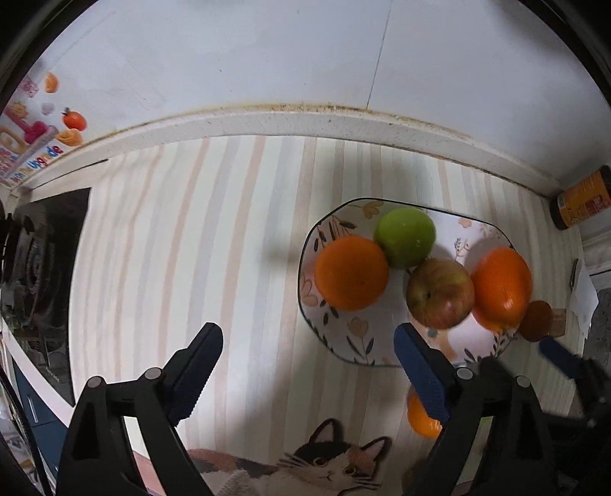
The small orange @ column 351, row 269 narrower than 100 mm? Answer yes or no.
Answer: Yes
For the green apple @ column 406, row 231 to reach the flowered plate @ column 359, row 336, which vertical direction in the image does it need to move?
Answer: Down
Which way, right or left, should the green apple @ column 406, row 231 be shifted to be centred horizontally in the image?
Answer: Left
